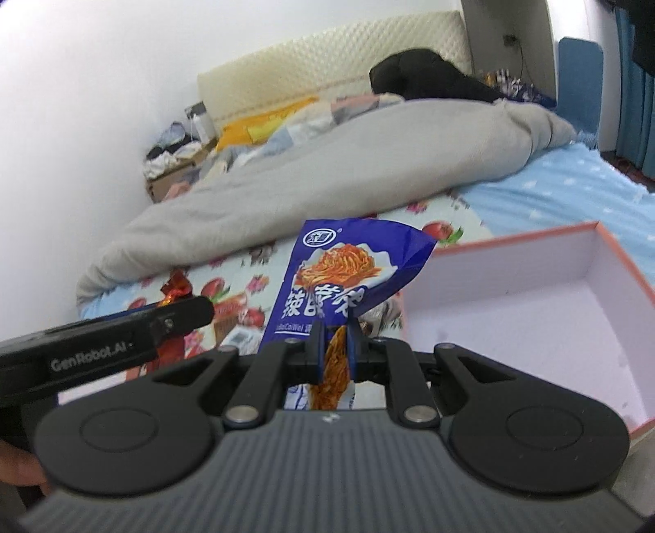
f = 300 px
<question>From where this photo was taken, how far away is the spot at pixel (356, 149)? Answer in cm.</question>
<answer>82.9</answer>
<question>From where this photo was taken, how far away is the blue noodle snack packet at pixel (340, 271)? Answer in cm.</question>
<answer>16.5</answer>
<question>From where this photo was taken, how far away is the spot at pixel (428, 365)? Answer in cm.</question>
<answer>8.7</answer>
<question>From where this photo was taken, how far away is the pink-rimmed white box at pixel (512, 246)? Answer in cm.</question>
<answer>38.1</answer>
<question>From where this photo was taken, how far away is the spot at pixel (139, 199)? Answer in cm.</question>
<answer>165.8</answer>
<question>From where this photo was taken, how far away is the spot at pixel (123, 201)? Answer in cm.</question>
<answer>150.7</answer>
